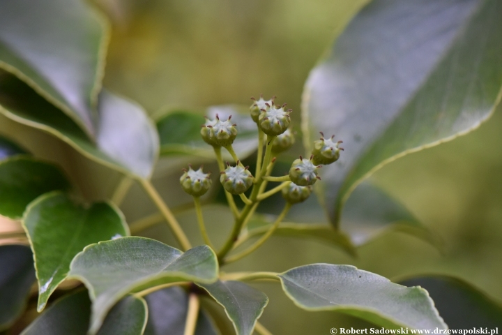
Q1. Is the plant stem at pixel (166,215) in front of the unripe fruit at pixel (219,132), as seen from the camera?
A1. nope

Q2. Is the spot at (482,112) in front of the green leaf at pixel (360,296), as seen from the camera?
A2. nope

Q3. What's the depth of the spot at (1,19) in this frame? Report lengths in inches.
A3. 7.8 inches

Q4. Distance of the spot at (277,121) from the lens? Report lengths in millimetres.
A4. 135 millimetres

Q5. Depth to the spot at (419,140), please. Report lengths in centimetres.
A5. 16.9 centimetres

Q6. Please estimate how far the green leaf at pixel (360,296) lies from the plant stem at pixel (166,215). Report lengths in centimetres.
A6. 7.3 centimetres

